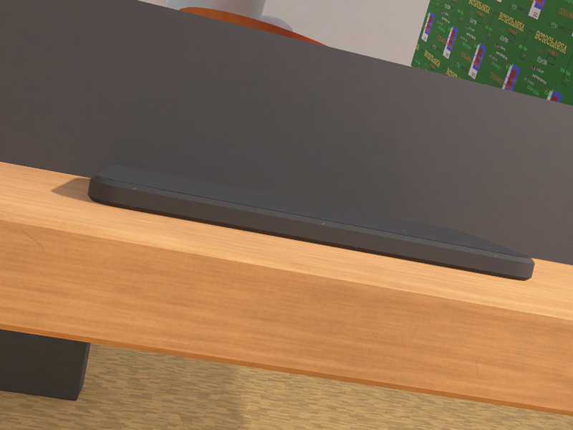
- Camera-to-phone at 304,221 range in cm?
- roughly 22.6 cm
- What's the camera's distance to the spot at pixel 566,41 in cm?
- roughly 41.0 cm
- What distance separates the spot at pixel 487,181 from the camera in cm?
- roughly 33.1 cm
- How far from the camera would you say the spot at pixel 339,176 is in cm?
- roughly 31.5 cm
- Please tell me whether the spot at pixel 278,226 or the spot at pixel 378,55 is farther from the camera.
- the spot at pixel 378,55
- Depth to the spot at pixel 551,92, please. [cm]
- roughly 41.8 cm
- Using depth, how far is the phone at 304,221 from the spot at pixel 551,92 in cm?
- roughly 25.6 cm
